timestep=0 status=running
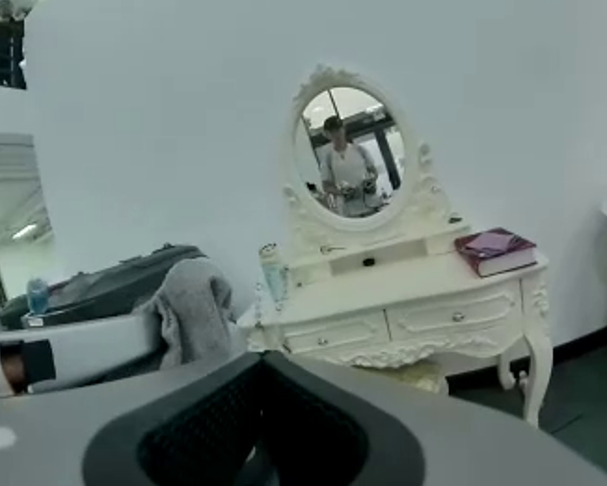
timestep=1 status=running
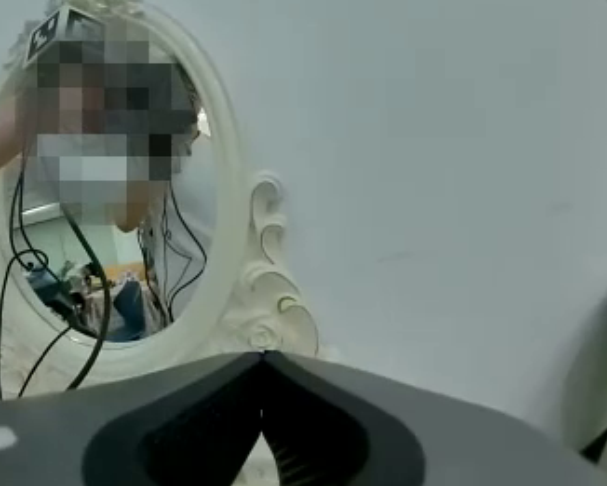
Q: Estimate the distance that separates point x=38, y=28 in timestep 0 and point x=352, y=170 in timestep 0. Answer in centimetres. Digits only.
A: 289.2
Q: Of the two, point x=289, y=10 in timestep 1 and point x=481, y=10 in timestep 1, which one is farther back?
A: point x=481, y=10 in timestep 1
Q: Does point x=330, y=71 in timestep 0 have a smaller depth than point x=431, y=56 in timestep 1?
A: no
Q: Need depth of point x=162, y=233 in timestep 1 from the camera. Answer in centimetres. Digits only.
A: 42.5
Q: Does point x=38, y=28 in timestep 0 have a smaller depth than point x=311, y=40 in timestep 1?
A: no
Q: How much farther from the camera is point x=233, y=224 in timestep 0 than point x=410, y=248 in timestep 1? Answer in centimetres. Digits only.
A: 85.2
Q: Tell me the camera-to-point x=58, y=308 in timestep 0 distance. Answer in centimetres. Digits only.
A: 63.4
